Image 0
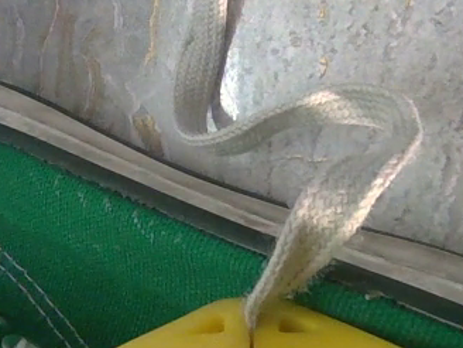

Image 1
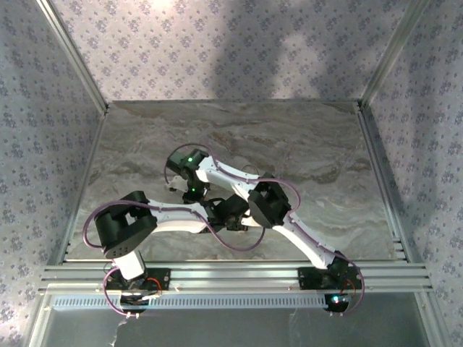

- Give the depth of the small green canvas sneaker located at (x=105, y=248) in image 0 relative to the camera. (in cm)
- 10.1 cm
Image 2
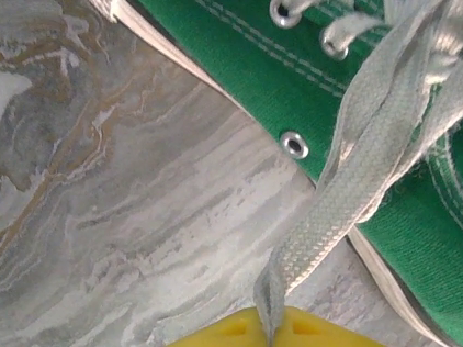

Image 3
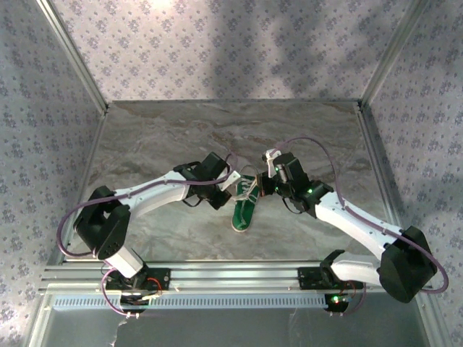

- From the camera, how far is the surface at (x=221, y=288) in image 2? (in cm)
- 15.9 cm
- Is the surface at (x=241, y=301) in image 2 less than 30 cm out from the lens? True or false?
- True
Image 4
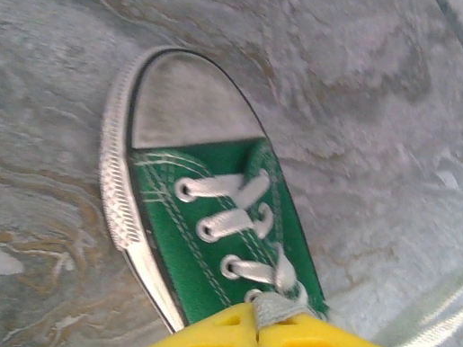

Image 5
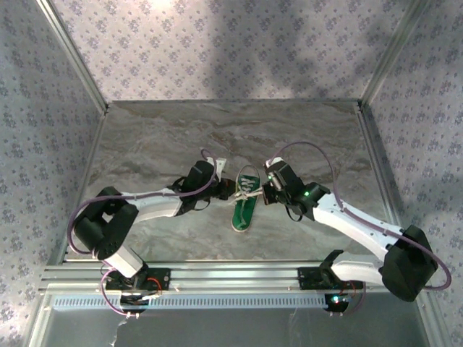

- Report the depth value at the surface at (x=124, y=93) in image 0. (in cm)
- 13.5 cm
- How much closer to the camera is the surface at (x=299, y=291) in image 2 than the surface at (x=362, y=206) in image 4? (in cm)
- 9.1 cm
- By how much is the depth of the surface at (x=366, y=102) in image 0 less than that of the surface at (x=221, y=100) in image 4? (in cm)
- 6.1 cm
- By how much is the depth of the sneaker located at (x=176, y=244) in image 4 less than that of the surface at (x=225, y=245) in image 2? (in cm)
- 2.5 cm
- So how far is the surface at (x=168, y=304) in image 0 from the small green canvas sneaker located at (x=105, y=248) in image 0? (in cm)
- 1.7 cm
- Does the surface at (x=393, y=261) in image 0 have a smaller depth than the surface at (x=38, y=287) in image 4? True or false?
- True
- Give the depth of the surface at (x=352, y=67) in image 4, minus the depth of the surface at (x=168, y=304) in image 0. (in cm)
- 21.9 cm
